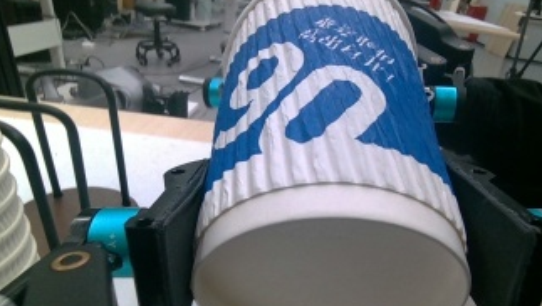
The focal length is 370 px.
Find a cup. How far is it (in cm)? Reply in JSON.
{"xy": [333, 271], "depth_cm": 7.3}
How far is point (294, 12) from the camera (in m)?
0.112
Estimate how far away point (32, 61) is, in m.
2.364
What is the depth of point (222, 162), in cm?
8.3
